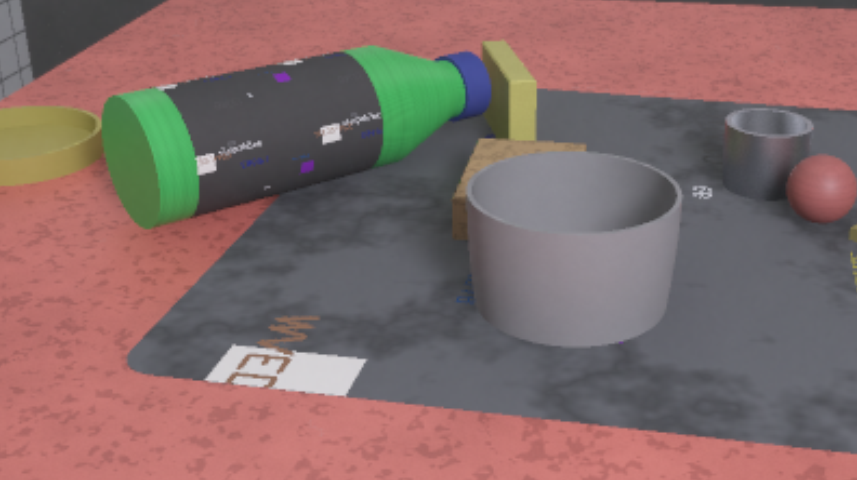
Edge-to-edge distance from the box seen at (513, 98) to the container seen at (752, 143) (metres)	0.08
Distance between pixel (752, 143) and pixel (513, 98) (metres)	0.10
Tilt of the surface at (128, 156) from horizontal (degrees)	90
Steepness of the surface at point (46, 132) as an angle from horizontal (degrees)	2
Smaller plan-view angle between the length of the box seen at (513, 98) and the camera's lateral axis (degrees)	82
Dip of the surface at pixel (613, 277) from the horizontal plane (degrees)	87
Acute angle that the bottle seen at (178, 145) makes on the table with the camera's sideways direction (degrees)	36
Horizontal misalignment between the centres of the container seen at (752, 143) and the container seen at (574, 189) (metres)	0.13
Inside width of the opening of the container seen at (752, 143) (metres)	0.03
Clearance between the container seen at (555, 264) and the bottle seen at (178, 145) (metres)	0.09
